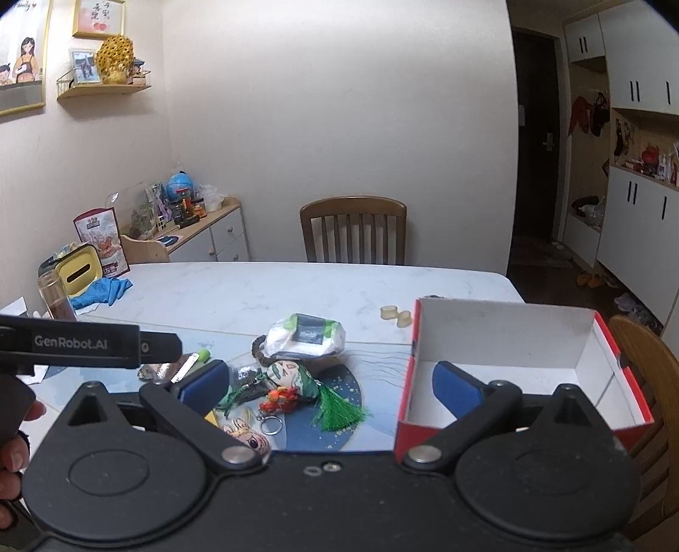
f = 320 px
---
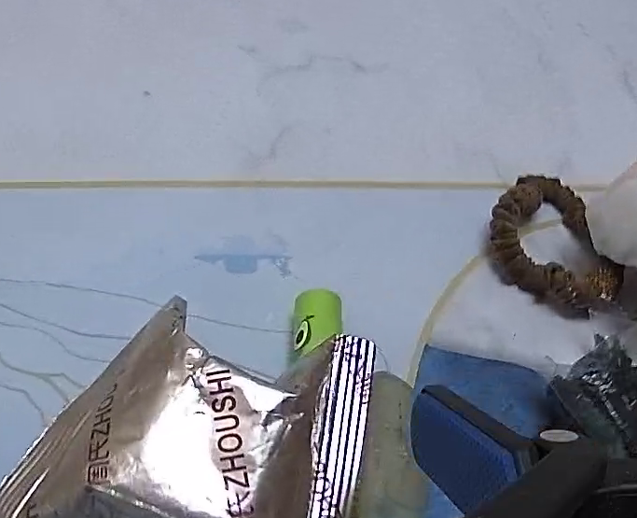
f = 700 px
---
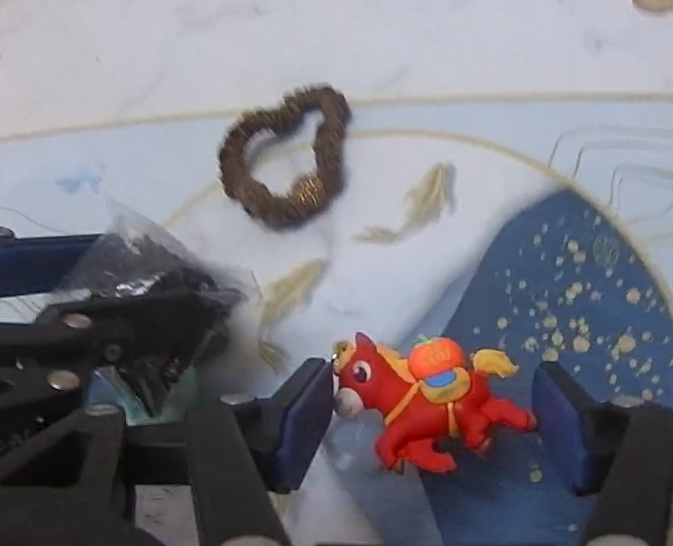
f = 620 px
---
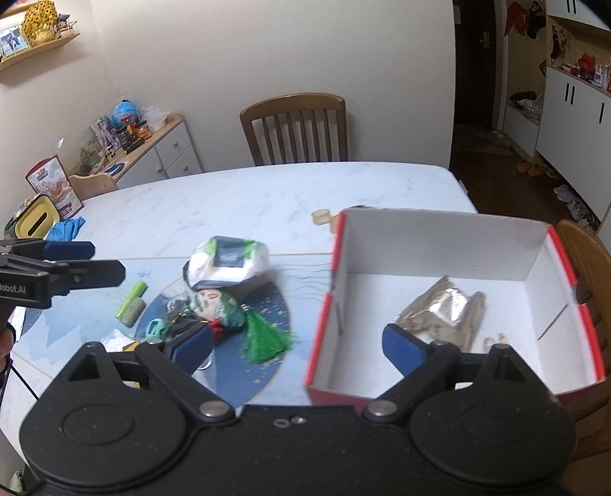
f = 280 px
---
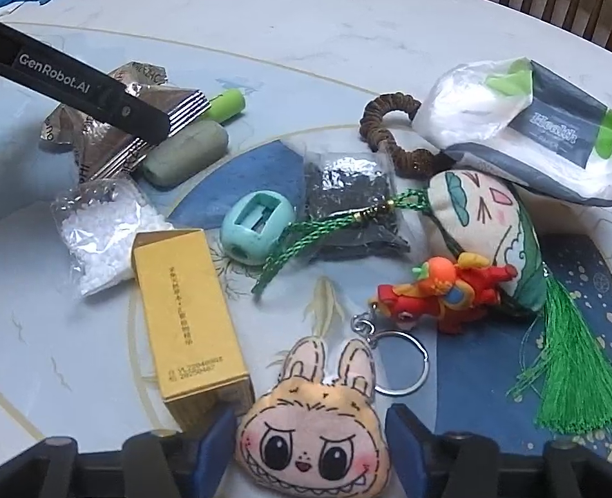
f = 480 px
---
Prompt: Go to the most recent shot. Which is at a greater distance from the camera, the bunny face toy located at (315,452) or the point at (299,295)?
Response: The point at (299,295).

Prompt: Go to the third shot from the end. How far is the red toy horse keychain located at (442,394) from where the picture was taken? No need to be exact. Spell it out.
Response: Fourteen centimetres.

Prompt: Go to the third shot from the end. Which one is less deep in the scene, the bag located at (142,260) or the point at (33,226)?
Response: The bag located at (142,260).

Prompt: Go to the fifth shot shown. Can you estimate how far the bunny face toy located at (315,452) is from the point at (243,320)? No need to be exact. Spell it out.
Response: Nine centimetres.

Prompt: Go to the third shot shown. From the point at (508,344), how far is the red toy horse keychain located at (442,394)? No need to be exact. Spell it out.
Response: Nine centimetres.

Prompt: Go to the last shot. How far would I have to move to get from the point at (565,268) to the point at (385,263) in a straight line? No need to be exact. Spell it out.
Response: Ten centimetres.

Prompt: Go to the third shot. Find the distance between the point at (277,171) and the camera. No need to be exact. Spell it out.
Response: Twenty-nine centimetres.

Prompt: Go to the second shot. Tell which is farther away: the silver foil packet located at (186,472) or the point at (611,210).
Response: The point at (611,210).

